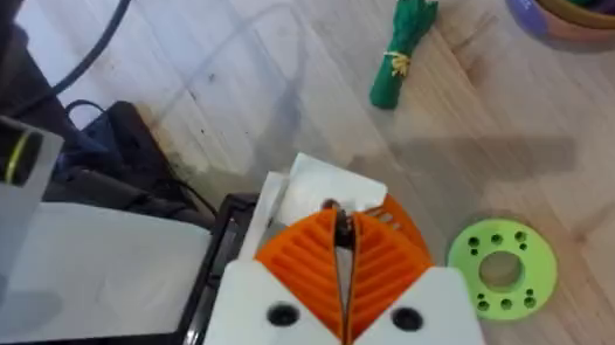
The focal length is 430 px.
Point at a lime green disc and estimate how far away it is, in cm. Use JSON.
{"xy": [508, 299], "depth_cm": 37.9}
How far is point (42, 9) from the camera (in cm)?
45.2
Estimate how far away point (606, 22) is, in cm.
27.2
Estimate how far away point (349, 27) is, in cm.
39.2
